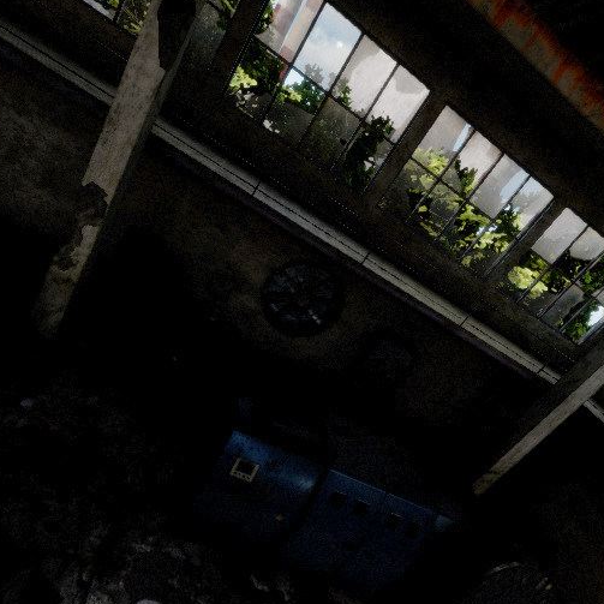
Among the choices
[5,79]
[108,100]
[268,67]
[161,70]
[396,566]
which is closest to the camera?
[161,70]

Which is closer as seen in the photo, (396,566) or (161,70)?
(161,70)

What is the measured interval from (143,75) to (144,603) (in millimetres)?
6679

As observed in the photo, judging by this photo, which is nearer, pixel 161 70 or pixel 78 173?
pixel 161 70

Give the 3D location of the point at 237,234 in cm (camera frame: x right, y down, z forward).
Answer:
(-154, -158, 933)

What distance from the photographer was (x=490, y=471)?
29.2 ft

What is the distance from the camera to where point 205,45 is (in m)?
14.2

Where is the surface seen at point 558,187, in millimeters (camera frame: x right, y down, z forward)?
(6232, -2733, 9334)

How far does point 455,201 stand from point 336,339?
881 centimetres

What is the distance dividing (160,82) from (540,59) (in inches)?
210

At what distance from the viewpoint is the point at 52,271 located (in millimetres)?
6379

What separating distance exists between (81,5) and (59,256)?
4900mm

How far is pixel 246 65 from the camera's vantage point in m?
15.4

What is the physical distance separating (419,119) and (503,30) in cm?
317

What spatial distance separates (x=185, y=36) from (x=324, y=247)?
369 cm

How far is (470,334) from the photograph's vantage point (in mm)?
7926

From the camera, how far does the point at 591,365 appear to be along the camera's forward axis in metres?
8.03

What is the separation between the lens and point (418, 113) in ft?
28.2

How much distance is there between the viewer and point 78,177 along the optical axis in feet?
28.3

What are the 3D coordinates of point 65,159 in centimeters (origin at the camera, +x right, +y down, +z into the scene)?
(-504, -303, 848)

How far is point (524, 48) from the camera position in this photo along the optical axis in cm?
551

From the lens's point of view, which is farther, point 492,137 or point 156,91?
point 492,137

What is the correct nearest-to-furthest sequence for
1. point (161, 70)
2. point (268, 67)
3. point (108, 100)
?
1. point (161, 70)
2. point (108, 100)
3. point (268, 67)
